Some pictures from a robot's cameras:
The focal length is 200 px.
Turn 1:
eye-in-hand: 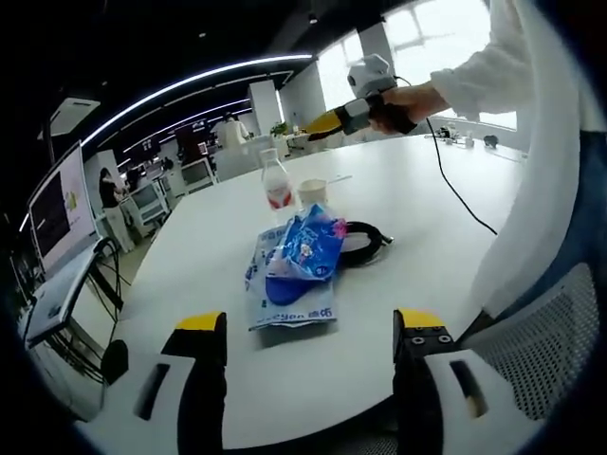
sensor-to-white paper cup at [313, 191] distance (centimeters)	39.1
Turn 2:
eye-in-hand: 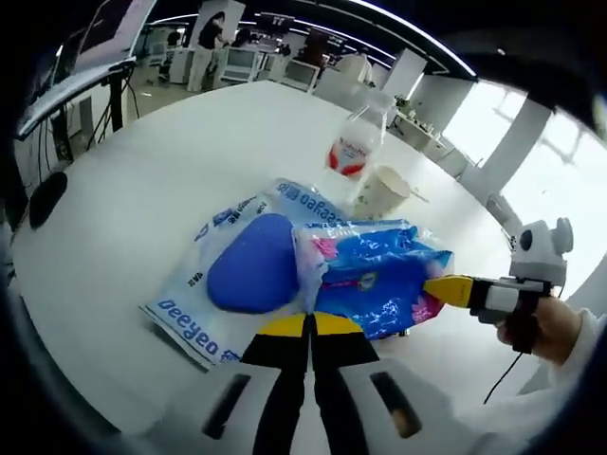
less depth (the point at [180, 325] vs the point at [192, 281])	point at [180, 325]
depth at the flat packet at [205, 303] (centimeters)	14.0
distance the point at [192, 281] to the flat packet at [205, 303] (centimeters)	2.1
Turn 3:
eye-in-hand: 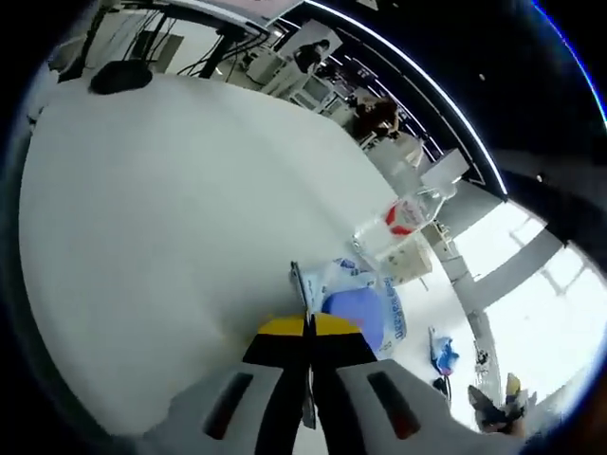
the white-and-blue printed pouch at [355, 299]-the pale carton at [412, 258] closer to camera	white-and-blue printed pouch
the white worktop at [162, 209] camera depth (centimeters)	12.4
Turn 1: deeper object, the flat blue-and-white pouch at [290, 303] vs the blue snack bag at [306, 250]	blue snack bag
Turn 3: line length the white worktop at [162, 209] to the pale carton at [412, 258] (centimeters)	30.8
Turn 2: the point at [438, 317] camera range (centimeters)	23.1
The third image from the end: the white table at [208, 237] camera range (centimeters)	48.5
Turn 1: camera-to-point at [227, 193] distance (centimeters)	81.6
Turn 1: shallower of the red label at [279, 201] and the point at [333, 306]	point at [333, 306]
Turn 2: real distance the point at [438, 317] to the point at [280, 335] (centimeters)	26.6
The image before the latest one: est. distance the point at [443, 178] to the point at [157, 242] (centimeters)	105.9
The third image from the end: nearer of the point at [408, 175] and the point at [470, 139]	point at [408, 175]
